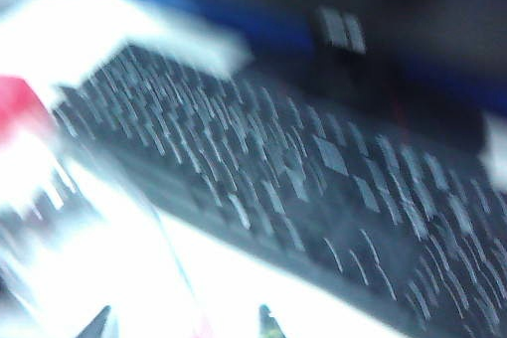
Query: if the hand moves 48 cm straight ahead, does it still fall short of the keyboard at 392,219
A: Yes
B: No
Result: B
Query: Which way to the keyboard at 392,219 from the tool tip, left or right?
A: right
B: left
Result: A
